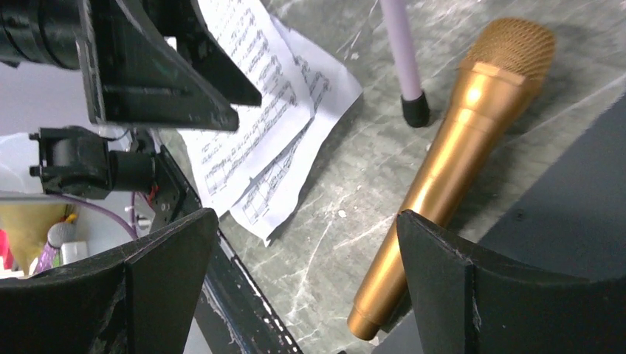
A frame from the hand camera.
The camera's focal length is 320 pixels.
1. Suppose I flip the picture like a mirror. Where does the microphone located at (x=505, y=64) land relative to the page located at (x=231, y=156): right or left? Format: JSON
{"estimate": "left"}
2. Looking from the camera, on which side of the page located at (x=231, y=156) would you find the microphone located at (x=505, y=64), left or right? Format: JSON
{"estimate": "right"}
